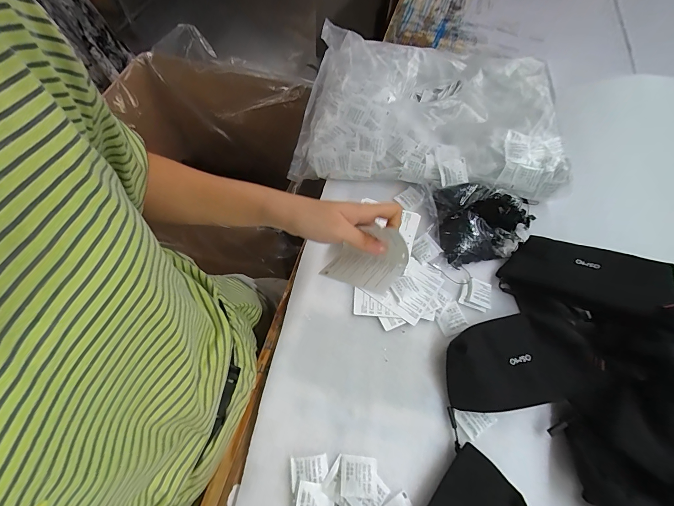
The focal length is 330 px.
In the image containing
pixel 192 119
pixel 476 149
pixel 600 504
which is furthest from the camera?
pixel 192 119

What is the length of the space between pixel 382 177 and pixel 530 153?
24.2cm

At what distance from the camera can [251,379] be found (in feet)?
1.235

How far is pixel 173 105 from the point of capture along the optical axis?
1.061m

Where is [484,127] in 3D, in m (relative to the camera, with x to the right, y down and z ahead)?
(0.253, -0.214, 0.558)

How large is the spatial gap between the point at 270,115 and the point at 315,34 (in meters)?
1.494

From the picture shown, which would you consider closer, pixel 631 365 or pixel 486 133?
pixel 631 365

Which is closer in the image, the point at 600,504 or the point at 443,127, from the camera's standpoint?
the point at 600,504

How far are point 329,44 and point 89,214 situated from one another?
25.22 inches

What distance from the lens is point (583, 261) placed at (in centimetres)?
44.1

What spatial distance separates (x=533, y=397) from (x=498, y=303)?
0.133m

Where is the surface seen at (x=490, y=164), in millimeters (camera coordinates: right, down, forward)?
(252, -145, 534)

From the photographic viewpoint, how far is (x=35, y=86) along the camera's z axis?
178 mm

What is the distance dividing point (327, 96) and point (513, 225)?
1.294ft

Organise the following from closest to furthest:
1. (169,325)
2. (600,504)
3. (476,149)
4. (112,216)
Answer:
(112,216) < (169,325) < (600,504) < (476,149)

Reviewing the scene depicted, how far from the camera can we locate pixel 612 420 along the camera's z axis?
368mm

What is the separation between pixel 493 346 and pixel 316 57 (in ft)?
7.332

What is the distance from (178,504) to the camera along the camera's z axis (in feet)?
1.058

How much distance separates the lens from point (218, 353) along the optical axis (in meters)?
0.322

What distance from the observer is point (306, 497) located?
1.132ft

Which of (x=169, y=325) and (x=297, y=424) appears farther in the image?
(x=297, y=424)

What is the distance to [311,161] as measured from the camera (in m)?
0.568

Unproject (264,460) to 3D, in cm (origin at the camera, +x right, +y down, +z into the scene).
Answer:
(-8.0, 23.2, 36.4)
